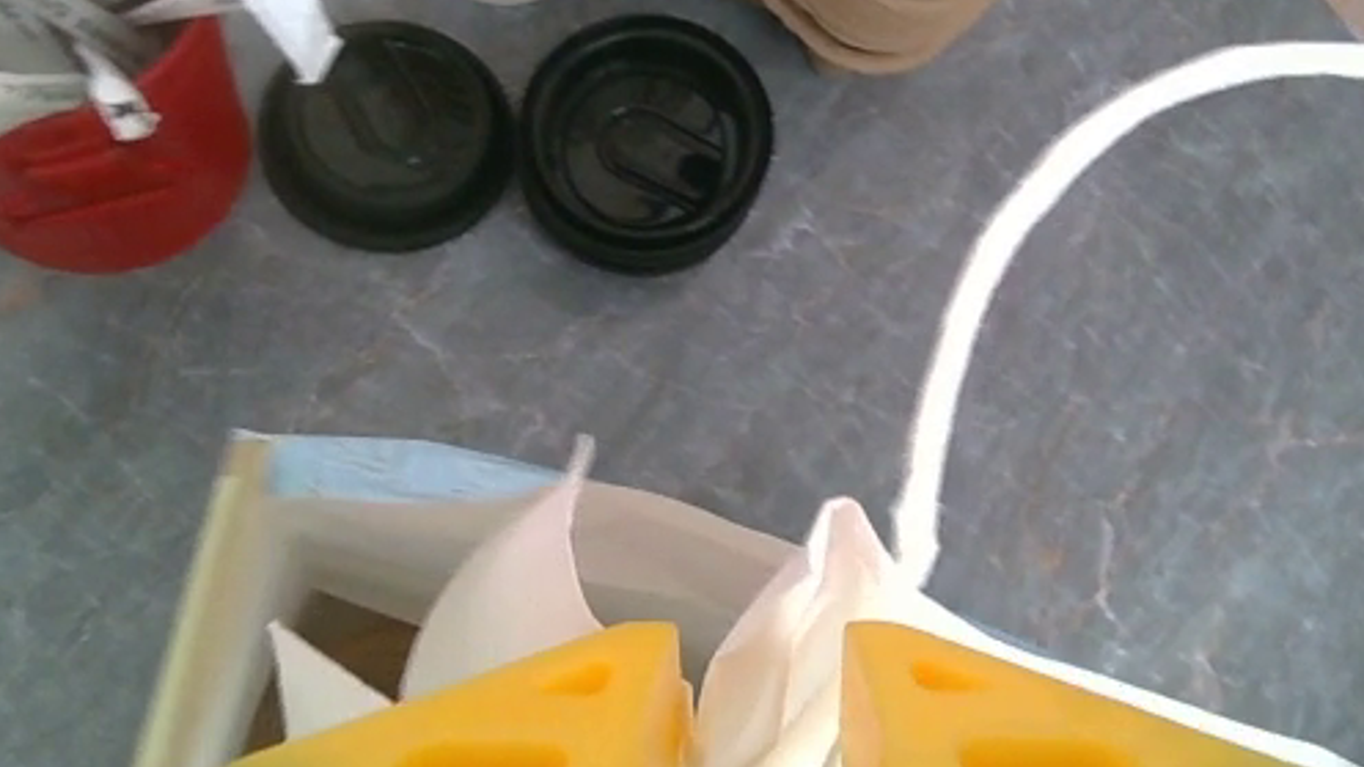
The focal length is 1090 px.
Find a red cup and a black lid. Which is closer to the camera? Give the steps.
Red cup: pixel (78, 199), depth ~ 29.0 cm
Black lid: pixel (644, 114), depth ~ 39.9 cm
Compare the depths: 29.0 < 39.9
Closer to the camera: red cup
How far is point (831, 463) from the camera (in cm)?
41.2
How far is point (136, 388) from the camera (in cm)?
34.6
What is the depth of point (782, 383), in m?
0.416
